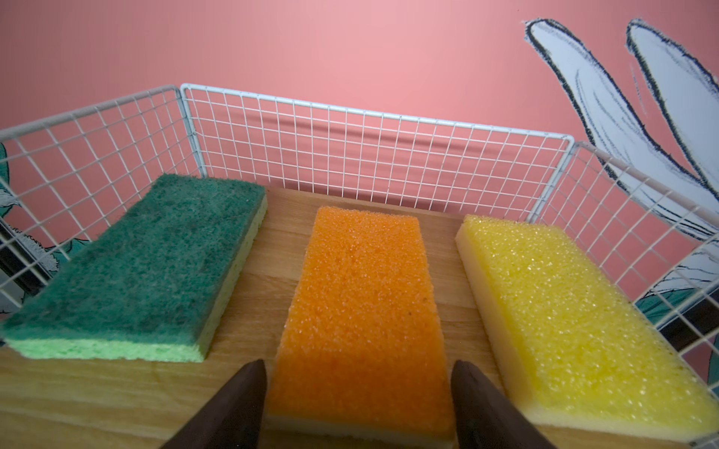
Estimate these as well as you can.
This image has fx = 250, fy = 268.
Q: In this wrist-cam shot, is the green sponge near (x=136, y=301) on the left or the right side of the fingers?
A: Left
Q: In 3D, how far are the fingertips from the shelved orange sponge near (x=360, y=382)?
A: 5 mm
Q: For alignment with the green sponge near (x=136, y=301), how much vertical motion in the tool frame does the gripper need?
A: Up by 16 mm
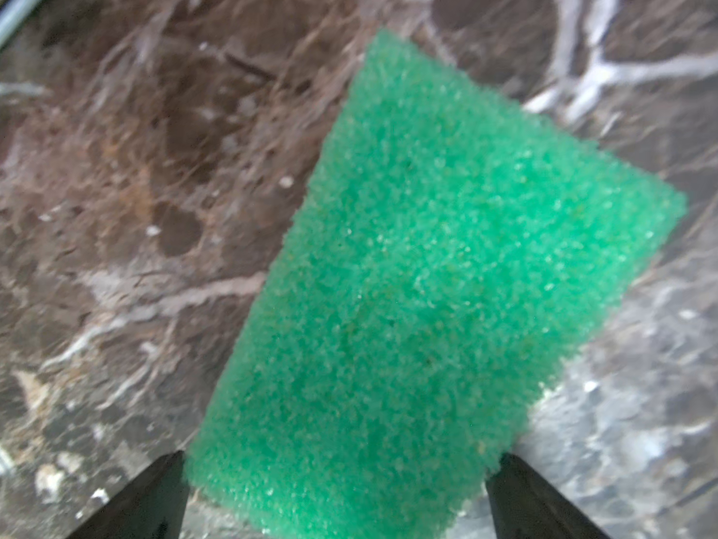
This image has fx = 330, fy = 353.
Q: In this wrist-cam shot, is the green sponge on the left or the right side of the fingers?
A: Right
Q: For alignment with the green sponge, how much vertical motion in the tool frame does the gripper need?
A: Up by 74 mm
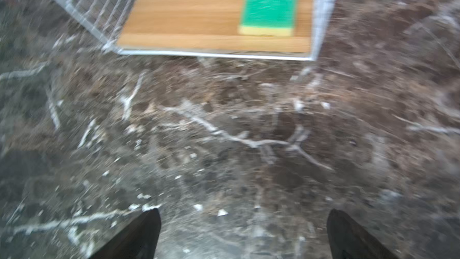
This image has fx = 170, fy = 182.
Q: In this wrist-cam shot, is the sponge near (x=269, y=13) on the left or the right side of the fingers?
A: Right
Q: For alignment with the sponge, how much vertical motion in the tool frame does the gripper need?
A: Up by 103 mm
